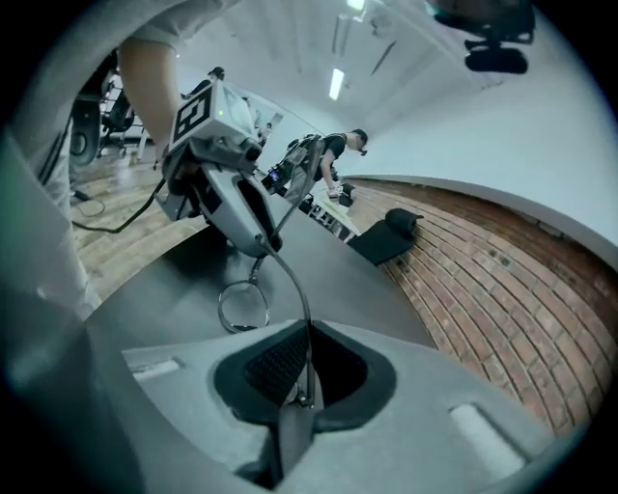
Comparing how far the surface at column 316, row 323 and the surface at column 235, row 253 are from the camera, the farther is the surface at column 235, row 253.
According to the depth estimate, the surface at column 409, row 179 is 1.105 m from the camera.
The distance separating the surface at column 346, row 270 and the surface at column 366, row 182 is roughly 2.427 m.
